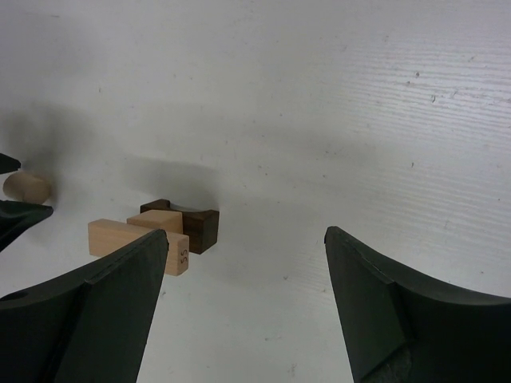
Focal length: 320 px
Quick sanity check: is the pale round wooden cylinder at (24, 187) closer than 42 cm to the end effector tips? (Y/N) Y
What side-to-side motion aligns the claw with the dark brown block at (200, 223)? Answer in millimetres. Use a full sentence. The left/right displacement of the dark brown block at (200, 223) relative to the tool tip is 39 mm to the left.
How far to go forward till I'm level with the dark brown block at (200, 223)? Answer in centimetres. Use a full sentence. The along-axis distance from the fingertips to the dark brown block at (200, 223) works out to 5.8 cm.
